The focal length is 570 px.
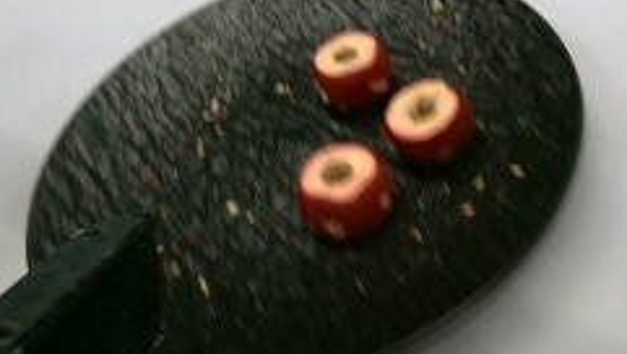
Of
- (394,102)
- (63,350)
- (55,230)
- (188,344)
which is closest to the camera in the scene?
(63,350)

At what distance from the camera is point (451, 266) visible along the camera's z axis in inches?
6.30

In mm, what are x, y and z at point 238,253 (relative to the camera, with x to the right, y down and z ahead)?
(-25, 26, 197)

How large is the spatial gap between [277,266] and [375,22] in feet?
0.40

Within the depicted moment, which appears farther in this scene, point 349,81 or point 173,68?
point 173,68

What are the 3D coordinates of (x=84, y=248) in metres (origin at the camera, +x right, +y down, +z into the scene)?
(-0.029, 0.009, 0.076)

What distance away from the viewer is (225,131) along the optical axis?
24.1cm

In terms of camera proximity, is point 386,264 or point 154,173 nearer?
point 386,264

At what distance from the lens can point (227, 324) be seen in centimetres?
17.5

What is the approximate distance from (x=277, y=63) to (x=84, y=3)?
19.6 centimetres

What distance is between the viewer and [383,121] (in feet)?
0.71

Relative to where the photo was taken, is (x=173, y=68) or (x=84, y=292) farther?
(x=173, y=68)

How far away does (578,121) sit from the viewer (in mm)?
170

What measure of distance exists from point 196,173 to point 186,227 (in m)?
0.03

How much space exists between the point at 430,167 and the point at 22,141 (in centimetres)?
22.1

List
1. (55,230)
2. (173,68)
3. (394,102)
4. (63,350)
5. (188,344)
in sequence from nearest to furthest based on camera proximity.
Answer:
(63,350)
(188,344)
(394,102)
(55,230)
(173,68)

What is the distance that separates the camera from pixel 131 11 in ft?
1.18

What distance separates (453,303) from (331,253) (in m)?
0.05

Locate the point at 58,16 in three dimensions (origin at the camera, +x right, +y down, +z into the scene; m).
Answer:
(-0.165, -0.104, 0.383)

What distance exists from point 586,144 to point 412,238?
2.94 inches

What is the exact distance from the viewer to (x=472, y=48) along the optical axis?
217mm

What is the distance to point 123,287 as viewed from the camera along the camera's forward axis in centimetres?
7.4

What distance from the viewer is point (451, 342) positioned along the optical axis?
0.539 ft
